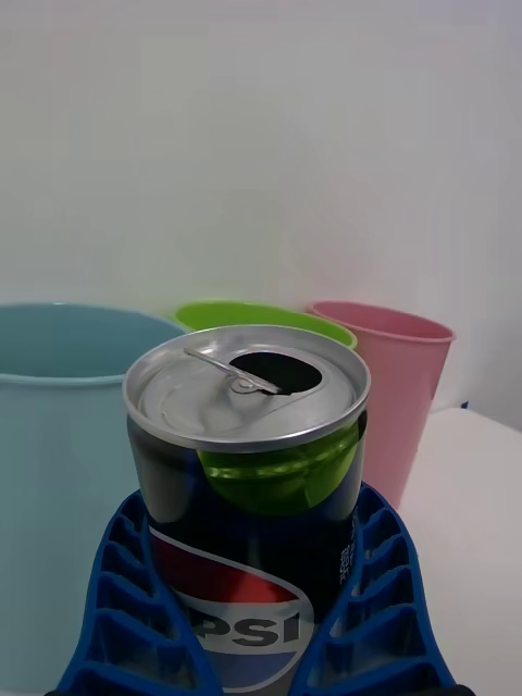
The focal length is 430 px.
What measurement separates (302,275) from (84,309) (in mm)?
258

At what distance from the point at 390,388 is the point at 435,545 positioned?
0.185 m

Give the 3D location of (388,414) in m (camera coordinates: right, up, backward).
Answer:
(0.135, -0.067, -0.445)

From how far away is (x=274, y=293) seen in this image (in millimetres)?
491

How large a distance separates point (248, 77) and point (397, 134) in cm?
22.9

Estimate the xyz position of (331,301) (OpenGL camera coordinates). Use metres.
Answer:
(0.091, 0.062, -0.543)

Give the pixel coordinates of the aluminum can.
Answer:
(249,477)

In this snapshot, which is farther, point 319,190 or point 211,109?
point 319,190

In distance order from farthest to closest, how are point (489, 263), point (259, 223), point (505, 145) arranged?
point (489, 263) → point (505, 145) → point (259, 223)

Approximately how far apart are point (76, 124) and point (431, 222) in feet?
1.634

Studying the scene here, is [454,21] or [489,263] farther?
[489,263]

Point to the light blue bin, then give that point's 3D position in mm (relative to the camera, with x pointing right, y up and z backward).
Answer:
[54,457], at (-109, -57, -227)

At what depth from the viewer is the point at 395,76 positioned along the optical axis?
1.633 ft

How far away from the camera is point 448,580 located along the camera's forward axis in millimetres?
416

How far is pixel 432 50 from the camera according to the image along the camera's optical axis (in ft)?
1.706

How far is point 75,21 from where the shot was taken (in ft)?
0.995

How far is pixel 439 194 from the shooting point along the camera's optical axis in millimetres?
618

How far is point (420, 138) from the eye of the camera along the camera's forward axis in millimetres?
556

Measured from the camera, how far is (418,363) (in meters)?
0.431
